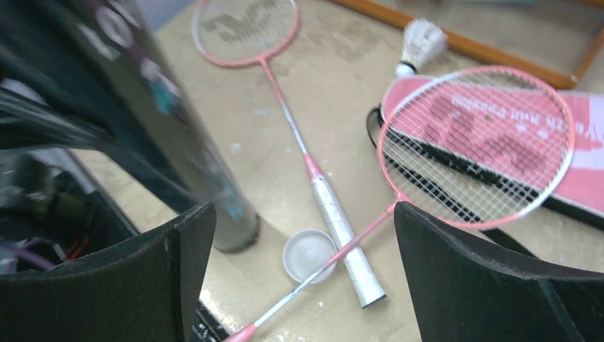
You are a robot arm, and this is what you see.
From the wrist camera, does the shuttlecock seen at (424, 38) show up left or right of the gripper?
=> Right, as far as I can tell.
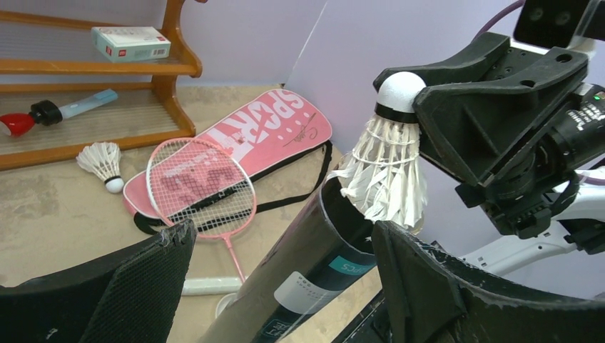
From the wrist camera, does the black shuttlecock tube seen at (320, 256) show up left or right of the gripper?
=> Right, as far as I can tell.
